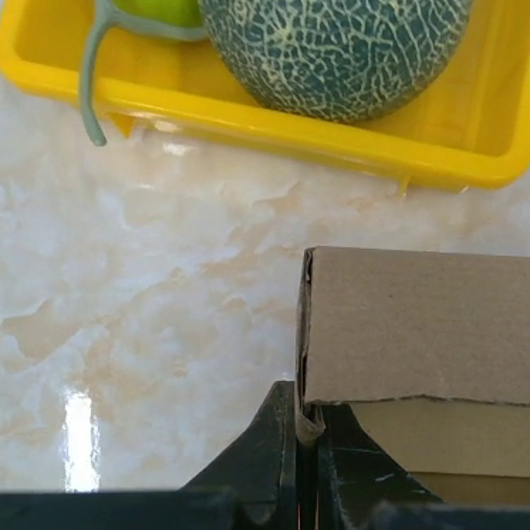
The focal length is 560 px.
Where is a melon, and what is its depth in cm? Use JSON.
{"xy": [343, 53], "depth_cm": 20.9}
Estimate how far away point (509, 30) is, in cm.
27.8
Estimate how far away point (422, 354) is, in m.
0.105
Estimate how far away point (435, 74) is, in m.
0.242
